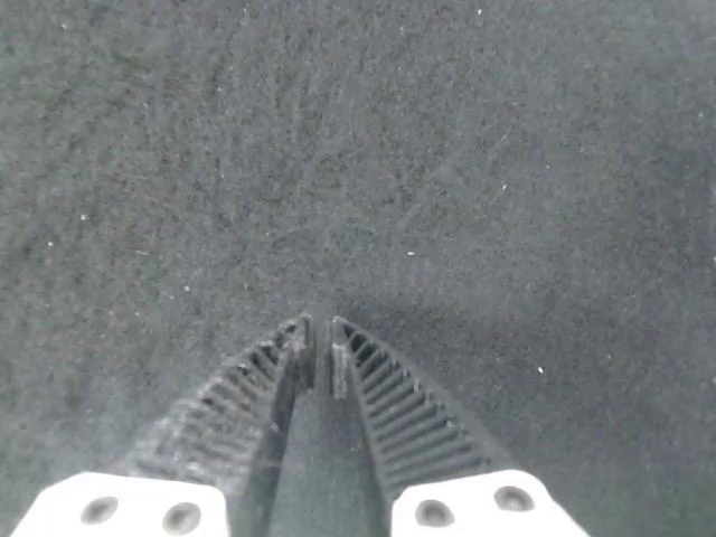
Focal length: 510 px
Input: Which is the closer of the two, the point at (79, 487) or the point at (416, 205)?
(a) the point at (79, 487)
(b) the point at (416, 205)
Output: a
